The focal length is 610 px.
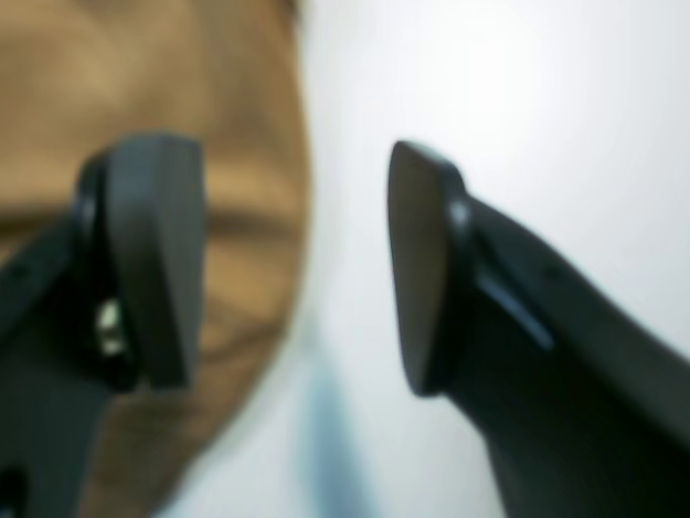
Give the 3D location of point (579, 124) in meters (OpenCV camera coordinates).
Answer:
(0.063, -0.037, 0.169)

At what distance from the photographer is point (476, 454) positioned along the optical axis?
0.541 feet

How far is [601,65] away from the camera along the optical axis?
17.0 centimetres

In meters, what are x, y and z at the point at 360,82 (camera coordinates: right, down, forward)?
(0.004, -0.051, 0.173)

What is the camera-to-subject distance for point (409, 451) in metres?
0.165

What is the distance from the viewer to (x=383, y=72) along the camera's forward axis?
0.566 ft

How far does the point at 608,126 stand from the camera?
0.554ft

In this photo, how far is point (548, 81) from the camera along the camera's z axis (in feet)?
0.557

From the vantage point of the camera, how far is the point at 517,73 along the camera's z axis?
17.0 centimetres

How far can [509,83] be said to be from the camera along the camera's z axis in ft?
0.559

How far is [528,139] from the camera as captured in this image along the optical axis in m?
0.169
